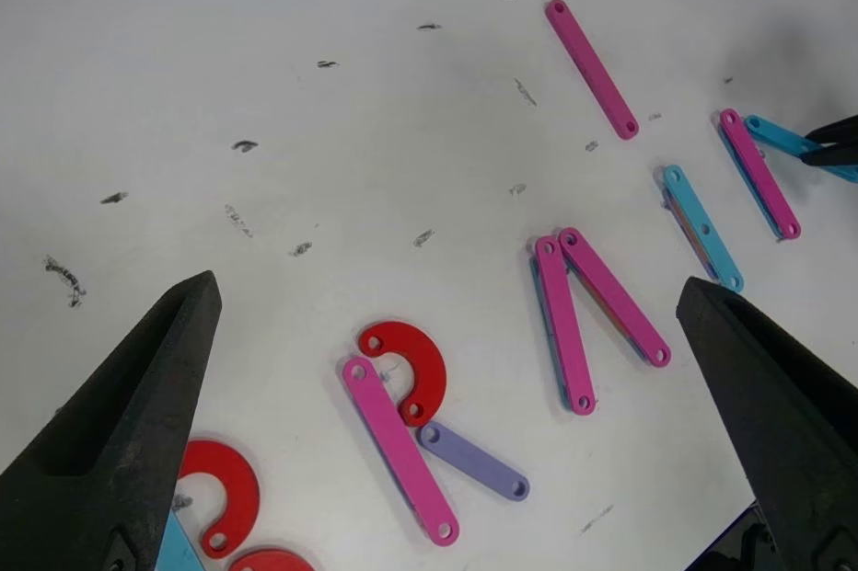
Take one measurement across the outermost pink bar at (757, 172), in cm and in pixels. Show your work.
Physical size ≈ 12.9 cm
Endpoints: (724, 111), (793, 238)
Size in pixels = √((793 - 724)² + (238 - 111)²) = 145 px
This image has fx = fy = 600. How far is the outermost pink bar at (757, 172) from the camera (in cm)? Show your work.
Distance from the camera = focal length · physical size / size in pixels = 600 · 12.9 / 145 = 53.4 cm
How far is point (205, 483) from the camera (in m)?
0.34
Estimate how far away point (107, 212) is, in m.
0.35
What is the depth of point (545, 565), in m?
0.40
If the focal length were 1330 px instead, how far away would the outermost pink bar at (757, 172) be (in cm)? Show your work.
Distance from the camera = focal length · physical size / size in pixels = 1330 · 12.9 / 145 = 118.3 cm
